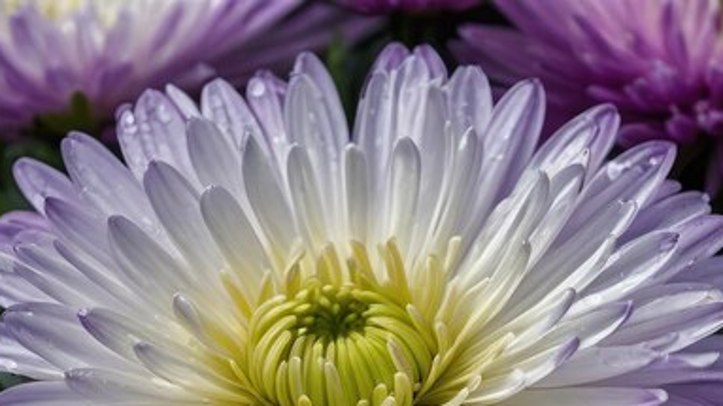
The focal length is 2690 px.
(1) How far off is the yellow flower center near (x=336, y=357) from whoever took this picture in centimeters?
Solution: 31.6 cm.
